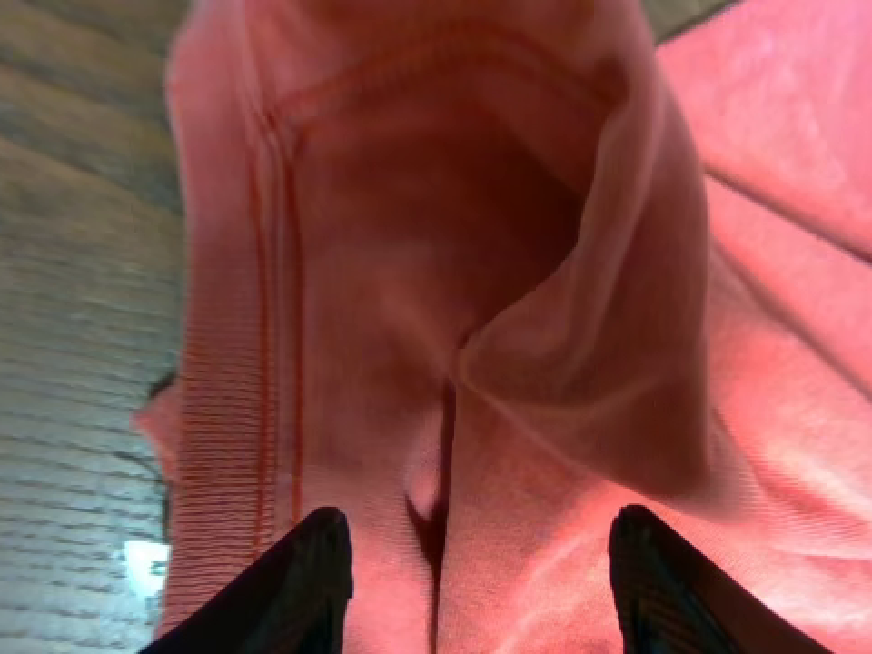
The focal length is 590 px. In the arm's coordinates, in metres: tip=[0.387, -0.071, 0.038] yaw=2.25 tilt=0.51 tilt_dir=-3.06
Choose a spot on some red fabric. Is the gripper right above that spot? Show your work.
Red fabric: pixel (467, 291)
Going straight down, the gripper lands at: (422, 468)
Error right in the image ≈ 0.011 m
Error up in the image ≈ 0.040 m
Image right, in the arm's axes = (cos(yaw), sin(yaw)) = (cos(2.25), sin(2.25)) = (-0.628, 0.778)
Image up, in the arm's axes = (-sin(yaw), cos(yaw)) = (-0.778, -0.628)
Move = error right × image right + error up × image up = 0.011 × (-0.628, 0.778) + 0.040 × (-0.778, -0.628) = (-0.038, -0.017) m
New position = tip + move = (0.387, -0.071) + (-0.038, -0.017) = (0.349, -0.088) m
Length of the move = √((-0.038)² + (-0.017)²) = 0.042 m
Lined up (within 0.02 m)? 0.042 ≥ 0.02, so no
